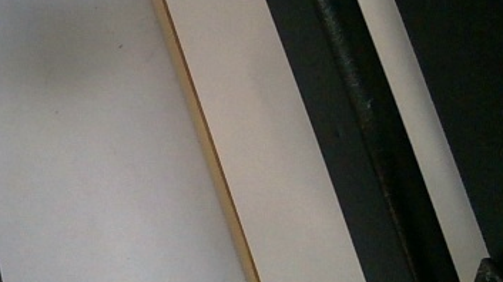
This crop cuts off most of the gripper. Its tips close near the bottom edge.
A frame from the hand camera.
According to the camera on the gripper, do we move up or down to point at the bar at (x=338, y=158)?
Up.
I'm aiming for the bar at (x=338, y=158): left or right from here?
Right.
